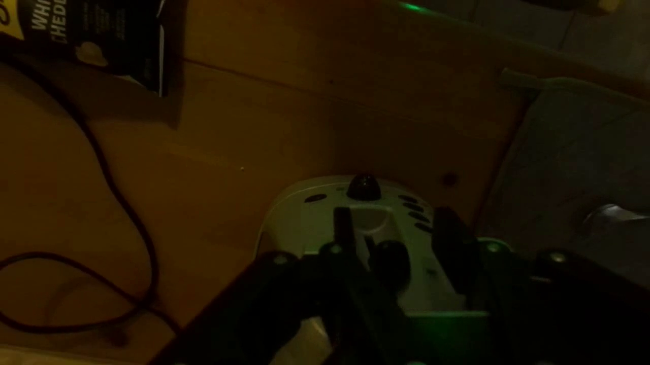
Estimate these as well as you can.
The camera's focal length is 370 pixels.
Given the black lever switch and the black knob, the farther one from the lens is the black knob.
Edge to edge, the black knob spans 24 millimetres.
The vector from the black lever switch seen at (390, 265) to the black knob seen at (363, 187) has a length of 90 millimetres.
